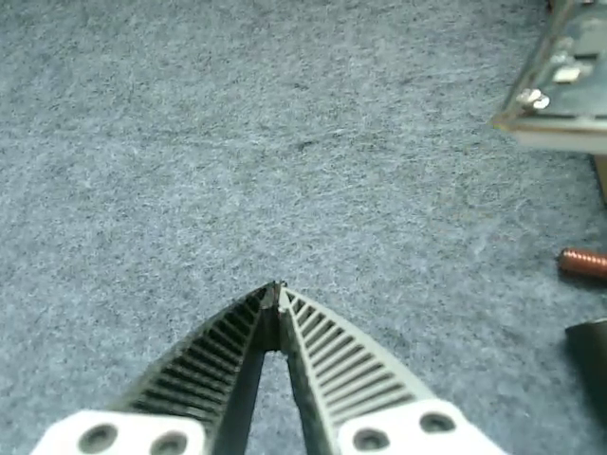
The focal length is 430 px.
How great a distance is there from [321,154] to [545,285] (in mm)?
107

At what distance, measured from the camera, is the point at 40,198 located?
223mm

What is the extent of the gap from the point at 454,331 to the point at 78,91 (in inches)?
9.30

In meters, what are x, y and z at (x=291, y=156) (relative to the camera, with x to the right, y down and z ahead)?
(-0.005, -0.033, 0.202)

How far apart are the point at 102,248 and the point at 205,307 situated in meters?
0.06

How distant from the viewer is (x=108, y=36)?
10.25 inches

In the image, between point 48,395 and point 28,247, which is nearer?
point 48,395

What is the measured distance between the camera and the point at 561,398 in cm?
14.5

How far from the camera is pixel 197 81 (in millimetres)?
232

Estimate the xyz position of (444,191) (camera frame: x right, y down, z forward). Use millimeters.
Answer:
(60, -15, 181)

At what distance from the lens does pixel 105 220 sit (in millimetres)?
209

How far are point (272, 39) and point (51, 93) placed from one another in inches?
5.27

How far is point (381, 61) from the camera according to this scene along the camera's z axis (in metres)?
0.21

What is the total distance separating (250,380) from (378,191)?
0.11 meters

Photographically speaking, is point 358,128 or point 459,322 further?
point 358,128

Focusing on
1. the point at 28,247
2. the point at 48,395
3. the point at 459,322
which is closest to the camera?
the point at 459,322

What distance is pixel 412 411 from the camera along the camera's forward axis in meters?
0.08

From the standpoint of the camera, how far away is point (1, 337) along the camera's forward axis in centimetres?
19.6

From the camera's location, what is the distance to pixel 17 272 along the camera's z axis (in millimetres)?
208

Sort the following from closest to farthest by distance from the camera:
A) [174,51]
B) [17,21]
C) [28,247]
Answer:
[28,247], [174,51], [17,21]

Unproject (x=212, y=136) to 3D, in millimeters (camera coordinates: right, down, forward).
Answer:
(-46, -46, 216)

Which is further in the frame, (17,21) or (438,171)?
(17,21)

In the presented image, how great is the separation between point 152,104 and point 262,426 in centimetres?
17.1
